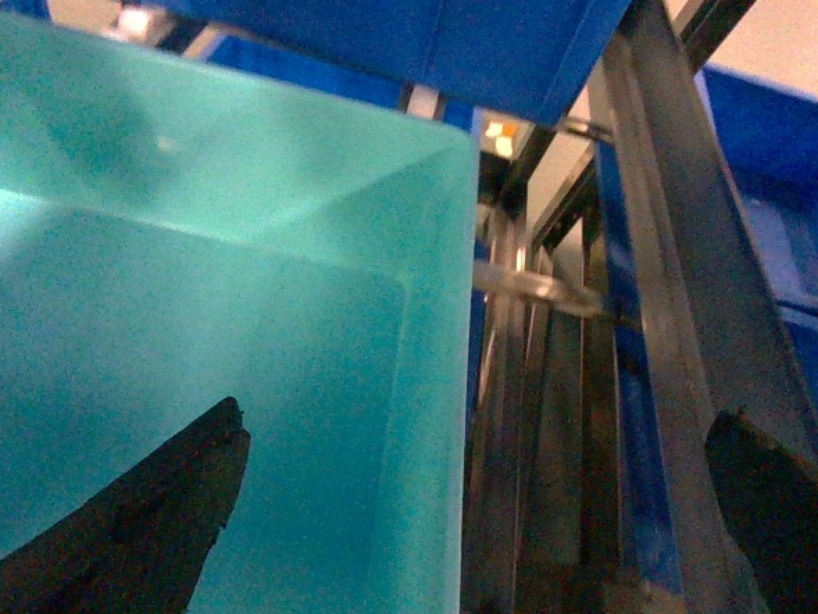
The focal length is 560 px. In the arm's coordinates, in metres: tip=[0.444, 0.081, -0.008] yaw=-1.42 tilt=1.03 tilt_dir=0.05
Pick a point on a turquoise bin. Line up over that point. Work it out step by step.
Turquoise bin: at (197, 235)
Where the gripper would land: (386, 516)
Gap right in the picture ≈ -0.097 m
Gap up in the picture ≈ 0.121 m
Picture right, in the arm's axes = (cos(yaw), sin(yaw)) = (cos(-1.42), sin(-1.42)) = (0.150, -0.989)
Picture up, in the arm's axes = (-sin(yaw), cos(yaw)) = (0.989, 0.150)
Move = gap right × picture right + gap up × picture up = -0.097 × (0.150, -0.989) + 0.121 × (0.989, 0.150) = (0.105, 0.114) m
Goal = tip + move = (0.444, 0.081) + (0.105, 0.114) = (0.549, 0.195) m
Length of the move = √(0.105² + 0.114²) = 0.155 m
Lined up before the move (within 0.02 m)? 0.155 ≥ 0.02, so no
